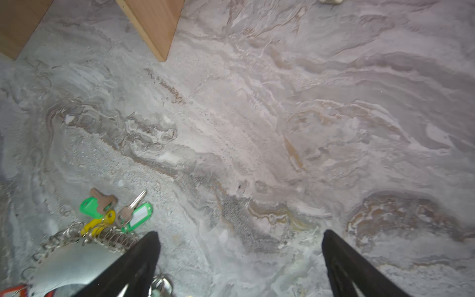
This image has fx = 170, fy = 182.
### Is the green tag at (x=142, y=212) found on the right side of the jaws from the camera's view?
No

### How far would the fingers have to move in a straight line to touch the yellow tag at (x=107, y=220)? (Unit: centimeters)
24.1

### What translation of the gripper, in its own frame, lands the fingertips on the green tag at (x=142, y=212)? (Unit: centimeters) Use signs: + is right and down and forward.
-13.5, 10.1, 11.1

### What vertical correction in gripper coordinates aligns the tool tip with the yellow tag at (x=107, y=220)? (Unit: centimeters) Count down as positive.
11.0

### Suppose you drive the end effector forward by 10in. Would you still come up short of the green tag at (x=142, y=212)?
No

